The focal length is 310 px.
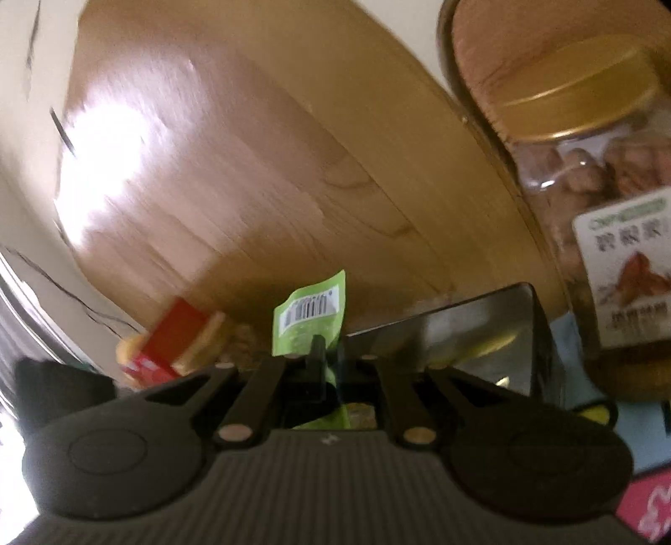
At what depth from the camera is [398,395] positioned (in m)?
0.07

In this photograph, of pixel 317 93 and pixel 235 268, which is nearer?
pixel 317 93

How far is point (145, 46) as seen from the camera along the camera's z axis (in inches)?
7.93

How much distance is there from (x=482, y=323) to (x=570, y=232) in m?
0.07

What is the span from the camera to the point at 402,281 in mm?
302

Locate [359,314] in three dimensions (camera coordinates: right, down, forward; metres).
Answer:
(0.035, 0.051, 0.350)

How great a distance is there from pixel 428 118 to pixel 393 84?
35 mm

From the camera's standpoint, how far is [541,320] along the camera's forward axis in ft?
0.45

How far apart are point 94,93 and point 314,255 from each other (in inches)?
13.44

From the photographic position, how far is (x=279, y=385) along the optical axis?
75 millimetres

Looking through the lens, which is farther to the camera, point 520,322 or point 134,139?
point 134,139

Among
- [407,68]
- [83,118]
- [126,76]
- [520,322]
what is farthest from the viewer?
[83,118]

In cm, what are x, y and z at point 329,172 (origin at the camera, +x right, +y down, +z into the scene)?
(0.1, -8.0, 25.2)

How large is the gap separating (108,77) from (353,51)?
0.28 metres

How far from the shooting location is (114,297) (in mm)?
595

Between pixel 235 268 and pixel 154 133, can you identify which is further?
pixel 235 268

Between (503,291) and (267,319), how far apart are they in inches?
12.69

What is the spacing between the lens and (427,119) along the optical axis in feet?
0.64

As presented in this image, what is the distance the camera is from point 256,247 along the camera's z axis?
34.0 centimetres

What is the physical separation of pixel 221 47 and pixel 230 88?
0.04m

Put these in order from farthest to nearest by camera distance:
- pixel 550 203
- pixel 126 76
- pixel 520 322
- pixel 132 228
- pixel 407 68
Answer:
1. pixel 132 228
2. pixel 126 76
3. pixel 407 68
4. pixel 520 322
5. pixel 550 203

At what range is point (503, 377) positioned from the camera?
121mm

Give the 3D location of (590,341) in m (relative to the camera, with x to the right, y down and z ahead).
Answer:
(0.160, 0.044, 0.136)
